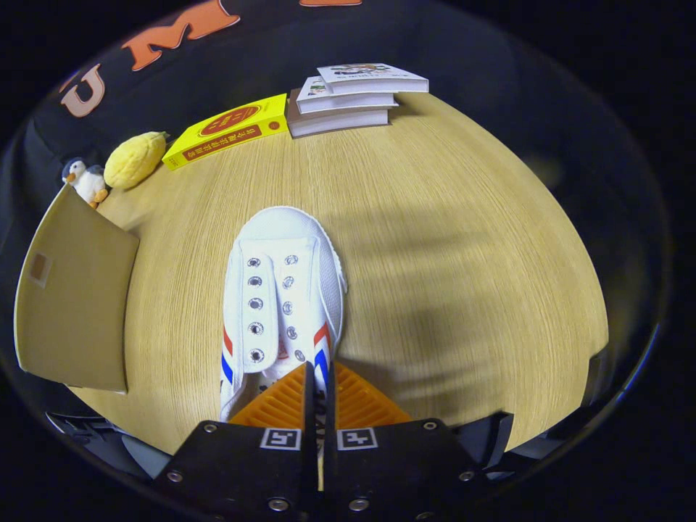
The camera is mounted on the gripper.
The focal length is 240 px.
> Depth-wise, the point at (249, 280) or the point at (230, 185): which comes first? Tell me briefly.
Closer: the point at (249, 280)
> Do you think the point at (340, 96) or the point at (389, 293) is closer to the camera? Tell me briefly.
The point at (389, 293) is closer.
> how much further is the point at (436, 262) than the point at (338, 411) from the cam
Give it in cm. Tell me briefly.
Roughly 11.0 centimeters.
> Estimate depth: the point at (489, 329). Give it in cm. Tell me briefly.
The point at (489, 329) sits about 16.2 centimeters away.
